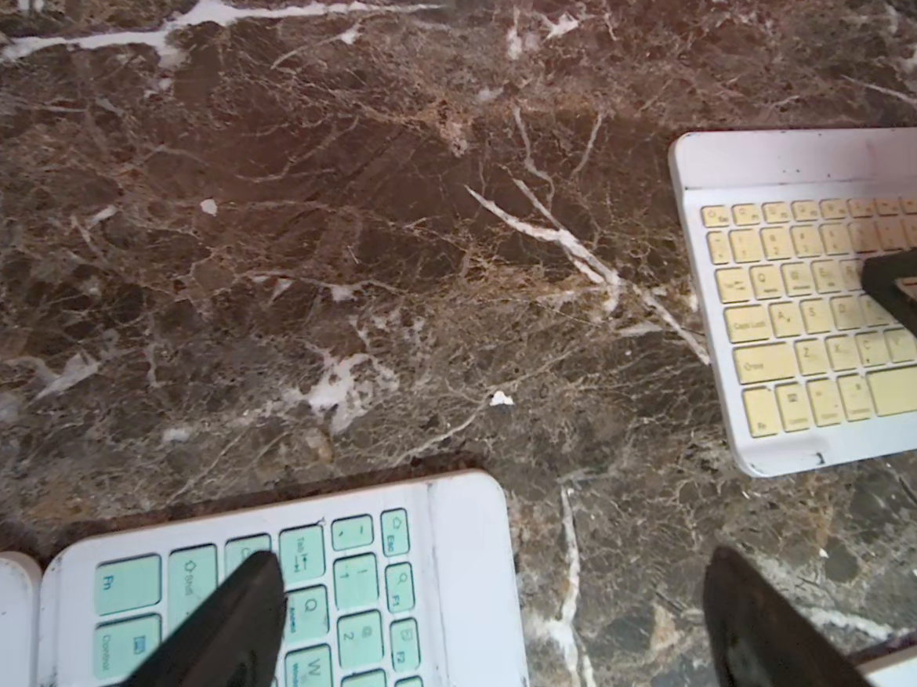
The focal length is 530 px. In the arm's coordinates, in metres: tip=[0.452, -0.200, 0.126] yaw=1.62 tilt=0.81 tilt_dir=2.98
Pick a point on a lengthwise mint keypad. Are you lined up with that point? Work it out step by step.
Lengthwise mint keypad: pixel (369, 605)
Where the gripper would land if it went straight down: (430, 522)
Gap right in the image: about -0.019 m
Gap up in the image: about -0.025 m
Image right, in the arm's axes = (cos(yaw), sin(yaw)) = (cos(1.62), sin(1.62)) = (-0.049, 0.999)
Image up, in the arm's axes = (-sin(yaw), cos(yaw)) = (-0.999, -0.049)
Move = gap right * image right + gap up * image up = -0.019 * (-0.049, 0.999) + (-0.025) * (-0.999, -0.049) = (0.026, -0.018) m
Goal = tip + move = (0.452, -0.200) + (0.026, -0.018) = (0.478, -0.218) m
Length of the move = sqrt(0.026^2 + (-0.018)^2) = 0.032 m
Lined up (within 0.02 m)? 0.032 >= 0.02, so no
